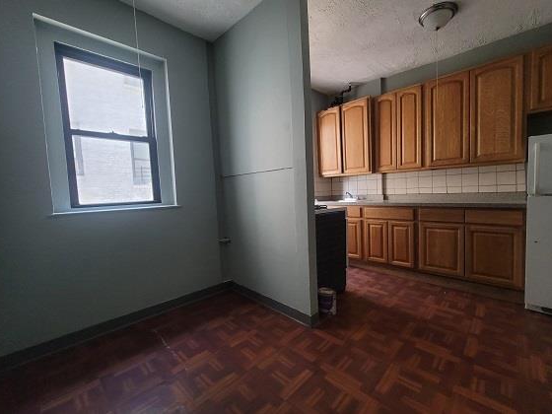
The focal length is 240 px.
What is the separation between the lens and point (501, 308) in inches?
82.0

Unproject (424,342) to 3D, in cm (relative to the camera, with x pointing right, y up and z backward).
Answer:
(104, -95, -166)

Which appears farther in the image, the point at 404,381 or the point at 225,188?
the point at 225,188

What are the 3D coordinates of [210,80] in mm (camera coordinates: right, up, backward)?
(-706, 1377, -2661)

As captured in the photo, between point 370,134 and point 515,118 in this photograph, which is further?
point 370,134

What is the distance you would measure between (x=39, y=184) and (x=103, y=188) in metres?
0.39

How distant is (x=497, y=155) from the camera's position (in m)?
2.43

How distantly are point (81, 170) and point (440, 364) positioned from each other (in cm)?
292

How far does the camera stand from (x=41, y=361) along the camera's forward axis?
1.74 m

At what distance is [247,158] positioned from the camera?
2405 millimetres

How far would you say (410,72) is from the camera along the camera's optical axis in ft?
10.6

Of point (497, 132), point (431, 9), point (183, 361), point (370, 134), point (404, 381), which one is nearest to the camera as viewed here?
point (404, 381)

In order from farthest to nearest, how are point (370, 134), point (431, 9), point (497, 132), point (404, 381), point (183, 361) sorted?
point (370, 134)
point (497, 132)
point (431, 9)
point (183, 361)
point (404, 381)

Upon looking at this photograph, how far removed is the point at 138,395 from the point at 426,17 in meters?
3.54

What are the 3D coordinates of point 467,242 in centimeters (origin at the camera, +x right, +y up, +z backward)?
(197, -37, -242)

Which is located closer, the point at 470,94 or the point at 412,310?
the point at 412,310

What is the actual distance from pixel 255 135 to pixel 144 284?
171 centimetres

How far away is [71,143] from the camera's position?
1961 millimetres

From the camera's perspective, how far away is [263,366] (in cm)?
154

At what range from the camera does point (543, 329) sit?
173 cm

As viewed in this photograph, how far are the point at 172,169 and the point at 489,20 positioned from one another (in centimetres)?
336

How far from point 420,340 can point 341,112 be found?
120 inches

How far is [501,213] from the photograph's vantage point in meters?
2.22
